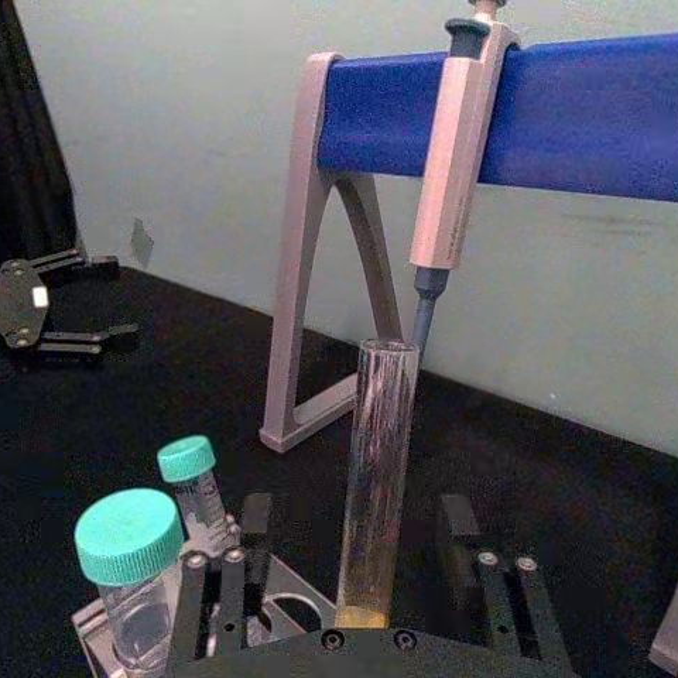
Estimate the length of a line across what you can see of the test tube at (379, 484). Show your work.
Real size ≈ 1.7 cm
Opposite edges: (349, 482), (403, 487)
Size in the image = sqrt((403 - 349)^2 + (487 - 482)^2) = 54 px
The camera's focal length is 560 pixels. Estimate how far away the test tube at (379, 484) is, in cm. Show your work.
Depth = focal length * real size / size in the image = 560 * 1.7 / 54 = 17.6 cm
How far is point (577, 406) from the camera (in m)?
0.438
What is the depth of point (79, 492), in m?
0.392
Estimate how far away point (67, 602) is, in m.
0.302
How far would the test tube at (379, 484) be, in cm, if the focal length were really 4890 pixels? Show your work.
Depth = focal length * real size / size in the image = 4890 * 1.7 / 54 = 153.9 cm
